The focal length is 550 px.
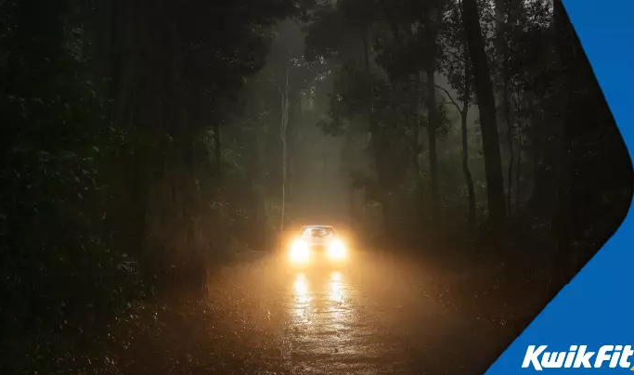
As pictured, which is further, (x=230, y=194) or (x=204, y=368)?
(x=230, y=194)

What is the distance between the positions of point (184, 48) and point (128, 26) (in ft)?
12.8

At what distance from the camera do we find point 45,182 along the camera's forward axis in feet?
21.2

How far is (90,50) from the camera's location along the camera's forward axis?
14200 millimetres

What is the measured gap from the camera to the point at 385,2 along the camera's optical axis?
25266 mm

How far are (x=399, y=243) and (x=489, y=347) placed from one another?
16257 mm

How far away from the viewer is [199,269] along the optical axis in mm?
13591

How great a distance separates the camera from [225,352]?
328 inches

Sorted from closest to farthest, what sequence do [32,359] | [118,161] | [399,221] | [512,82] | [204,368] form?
1. [32,359]
2. [204,368]
3. [118,161]
4. [512,82]
5. [399,221]

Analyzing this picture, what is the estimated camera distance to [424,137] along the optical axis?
39543 millimetres

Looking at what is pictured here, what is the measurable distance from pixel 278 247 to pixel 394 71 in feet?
57.7

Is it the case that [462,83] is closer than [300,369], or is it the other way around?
[300,369]

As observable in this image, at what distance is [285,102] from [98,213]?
1508 inches

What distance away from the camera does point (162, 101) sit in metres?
13.4

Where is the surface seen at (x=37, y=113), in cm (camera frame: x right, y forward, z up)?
(-339, 660, 90)

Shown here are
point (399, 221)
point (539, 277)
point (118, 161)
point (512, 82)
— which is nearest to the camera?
point (118, 161)

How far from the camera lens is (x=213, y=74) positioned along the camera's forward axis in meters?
18.2

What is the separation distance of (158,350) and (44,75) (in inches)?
170

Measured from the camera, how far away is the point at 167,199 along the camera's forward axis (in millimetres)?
13177

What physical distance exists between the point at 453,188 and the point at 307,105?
112 ft

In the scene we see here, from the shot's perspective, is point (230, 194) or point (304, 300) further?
point (230, 194)

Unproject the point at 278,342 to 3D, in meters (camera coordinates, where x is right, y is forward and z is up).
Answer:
(-0.61, 8.84, -2.49)

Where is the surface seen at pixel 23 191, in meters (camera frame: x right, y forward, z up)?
(-3.38, 6.27, -0.05)
